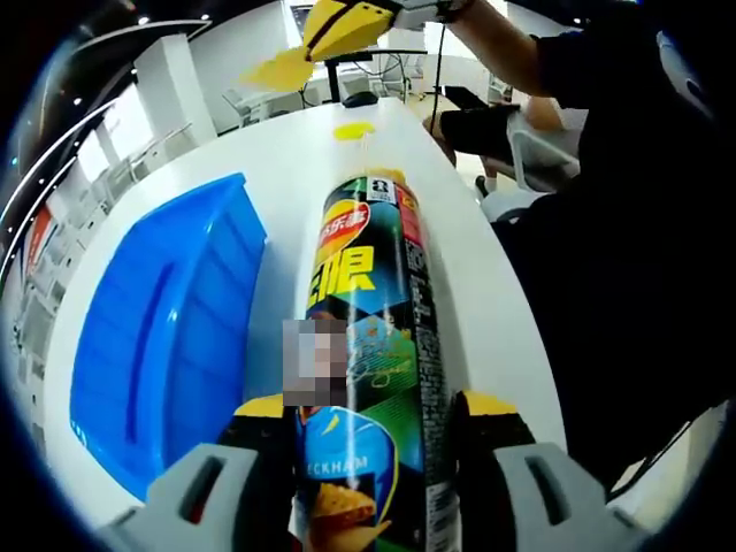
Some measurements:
Relative to the camera, the surface at column 437, row 236 sits at a depth of 7.9 in.
The camera is separated from the surface at column 464, row 160 by 67.2 in.
From the lens, the surface at column 250, row 230 is about 7.1 in away.
Looking through the camera, the surface at column 209, row 121 is about 107.8 in away.
The estimated depth of the surface at column 550, row 380 from the camera is 4.7 in.
In this image, the depth of the surface at column 372, row 340 is roughly 3.2 in.
